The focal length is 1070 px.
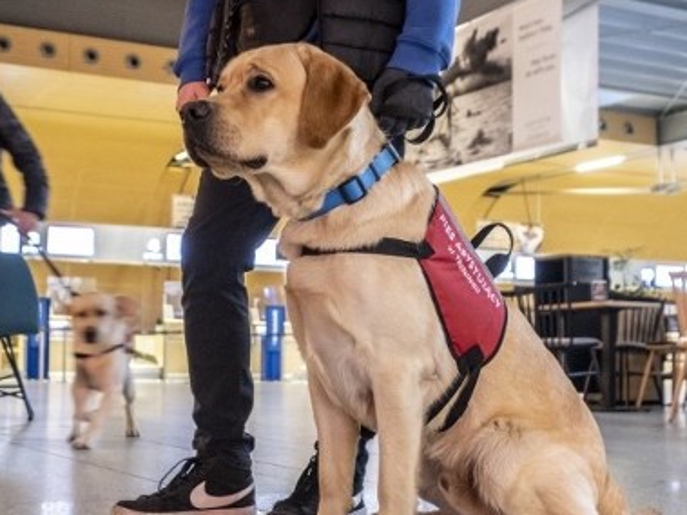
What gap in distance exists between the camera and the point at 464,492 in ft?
7.18

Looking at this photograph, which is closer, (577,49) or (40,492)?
(40,492)

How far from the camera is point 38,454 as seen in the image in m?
4.47

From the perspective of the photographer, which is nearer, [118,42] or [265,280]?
[118,42]

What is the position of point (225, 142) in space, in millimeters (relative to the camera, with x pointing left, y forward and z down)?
(220, 2007, -215)

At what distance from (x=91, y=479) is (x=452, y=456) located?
1792 millimetres

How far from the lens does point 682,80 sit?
59.1 feet

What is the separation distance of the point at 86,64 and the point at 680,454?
1064 cm

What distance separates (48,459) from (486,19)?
23.4 ft

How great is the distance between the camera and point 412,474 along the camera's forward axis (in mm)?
2007

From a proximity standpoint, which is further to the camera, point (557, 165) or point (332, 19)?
point (557, 165)

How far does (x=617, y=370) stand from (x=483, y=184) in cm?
1262

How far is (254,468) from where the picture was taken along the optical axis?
403 cm

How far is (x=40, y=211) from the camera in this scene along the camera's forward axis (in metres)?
5.43

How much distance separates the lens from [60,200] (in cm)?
1959

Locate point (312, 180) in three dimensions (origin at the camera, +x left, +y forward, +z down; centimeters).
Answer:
(6, 205, -15)

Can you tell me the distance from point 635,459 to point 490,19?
6.21 m

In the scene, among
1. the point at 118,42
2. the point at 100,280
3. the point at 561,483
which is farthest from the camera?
the point at 100,280

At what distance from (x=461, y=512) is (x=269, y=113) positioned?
0.91 metres

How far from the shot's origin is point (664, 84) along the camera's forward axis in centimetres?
1822

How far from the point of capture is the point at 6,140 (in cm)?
538

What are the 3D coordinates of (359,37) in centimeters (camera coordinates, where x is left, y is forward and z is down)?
(-4, 247, -50)

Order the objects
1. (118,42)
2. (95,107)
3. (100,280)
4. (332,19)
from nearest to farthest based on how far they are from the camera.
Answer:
(332,19) < (118,42) < (95,107) < (100,280)
